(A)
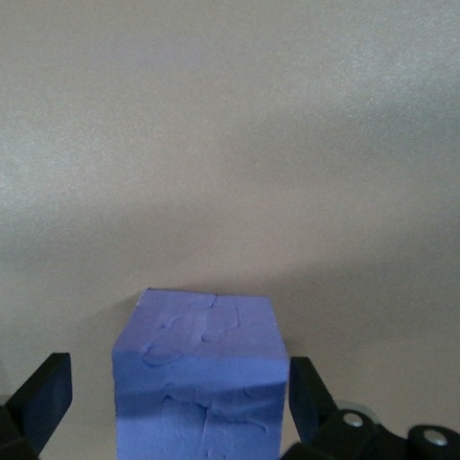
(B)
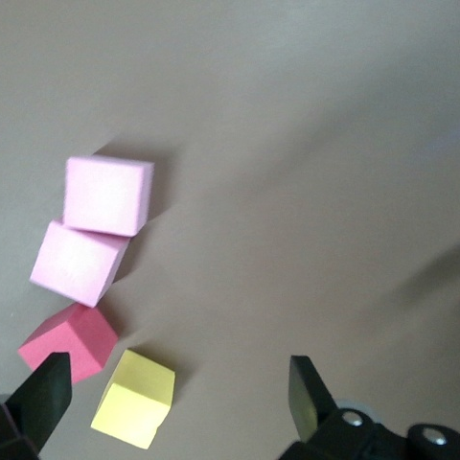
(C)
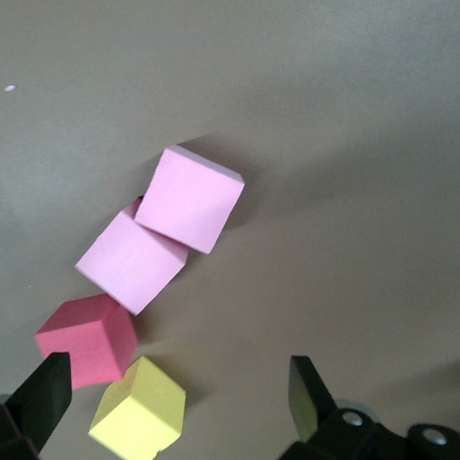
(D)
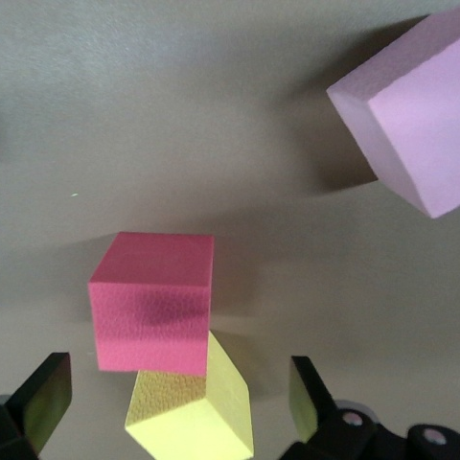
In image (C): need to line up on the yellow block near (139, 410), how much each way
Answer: That's 4.7 cm to the left and 10.7 cm down.
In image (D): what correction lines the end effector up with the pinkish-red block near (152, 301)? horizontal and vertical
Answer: Jog 1.5 cm to the left and 2.7 cm up.
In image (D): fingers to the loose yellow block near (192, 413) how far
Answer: Around 7.0 cm to the loose yellow block near (192, 413).
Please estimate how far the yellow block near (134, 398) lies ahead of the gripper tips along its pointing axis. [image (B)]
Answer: Around 18.7 cm forward.
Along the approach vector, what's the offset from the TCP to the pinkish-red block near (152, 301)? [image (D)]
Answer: 2.4 cm forward.
